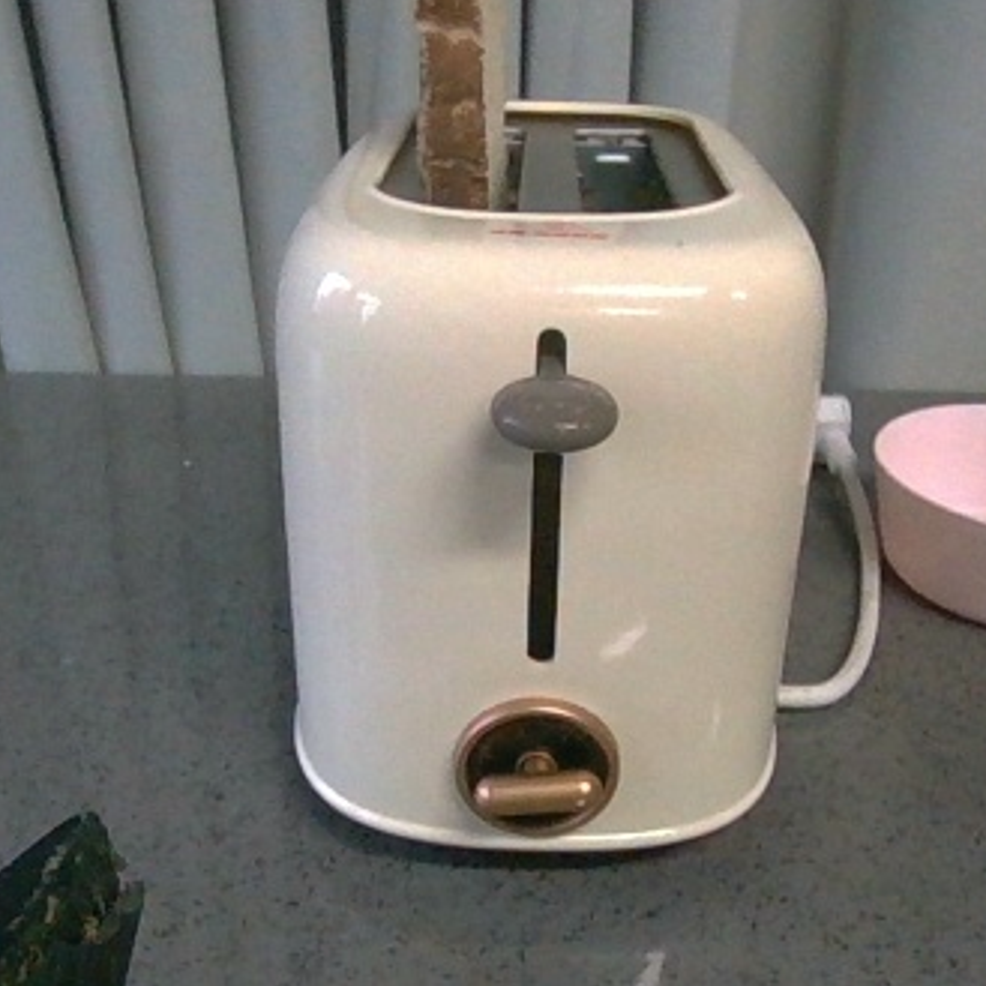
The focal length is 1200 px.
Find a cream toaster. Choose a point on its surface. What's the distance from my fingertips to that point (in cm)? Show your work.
Where the fingertips would meet: at (595, 830), depth ≈ 10.2 cm
Cream toaster: at (546, 397), depth ≈ 21.5 cm
Forward = object depth − fingertip depth = 21.5 − 10.2 = 11.3 cm
Right of the fingertips ≈ 0.1 cm
Down from the fingertips ≈ -5.4 cm
Straight-line distance = √(forward² + right² + down²) = √(11.3² + 0.1² + (-5.4)²) = 12.5 cm
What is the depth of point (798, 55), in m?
0.566
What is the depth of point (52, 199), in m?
0.577
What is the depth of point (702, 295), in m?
0.233
